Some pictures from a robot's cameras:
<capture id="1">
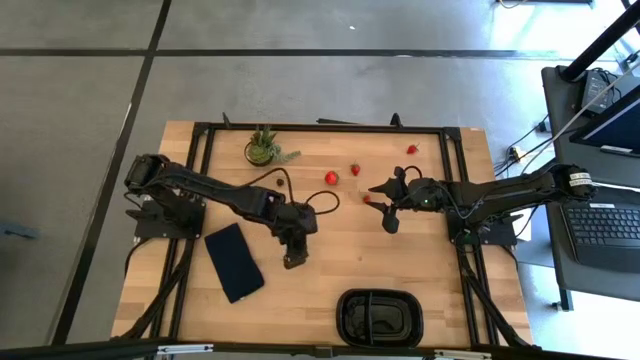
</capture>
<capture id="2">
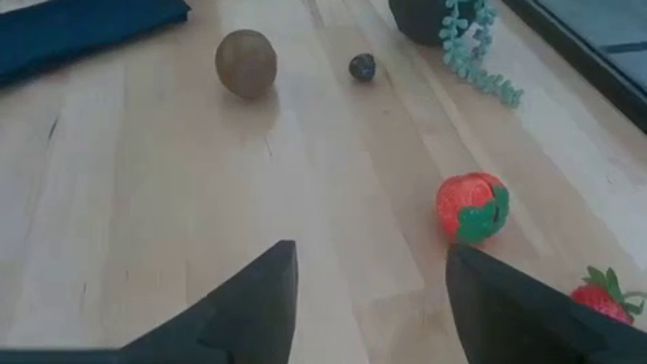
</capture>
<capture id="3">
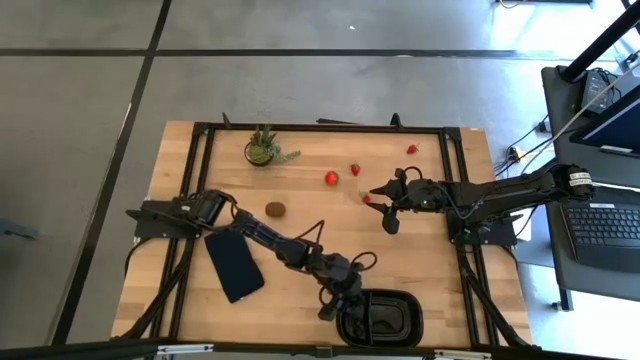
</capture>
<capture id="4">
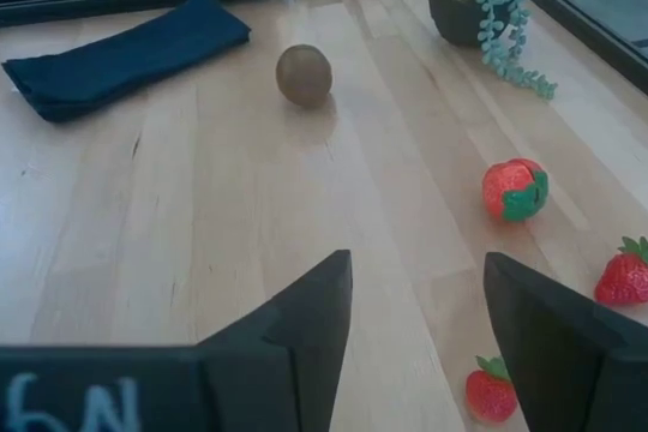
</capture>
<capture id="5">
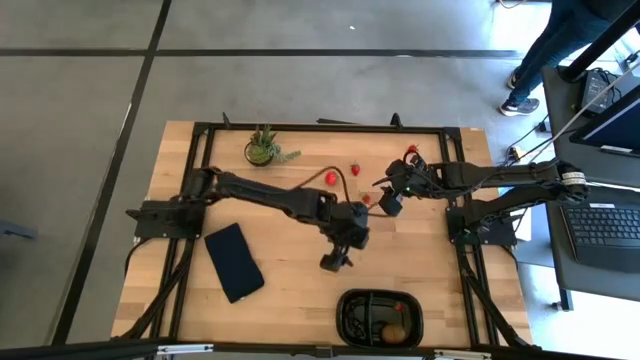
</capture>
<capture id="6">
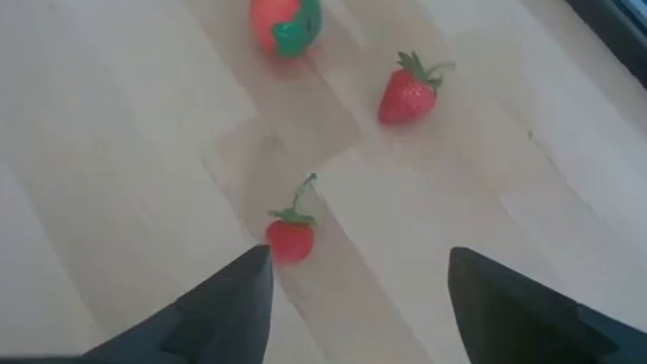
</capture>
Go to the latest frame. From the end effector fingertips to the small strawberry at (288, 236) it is 13.6 centimeters.
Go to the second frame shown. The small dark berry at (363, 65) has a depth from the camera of 39.3 centimeters.
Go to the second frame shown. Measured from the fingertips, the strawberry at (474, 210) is 17.4 centimeters away.
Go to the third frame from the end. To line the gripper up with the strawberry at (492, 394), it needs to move 4.6 centimeters right.
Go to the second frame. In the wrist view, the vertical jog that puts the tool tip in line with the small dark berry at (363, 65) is 3.0 centimeters up.
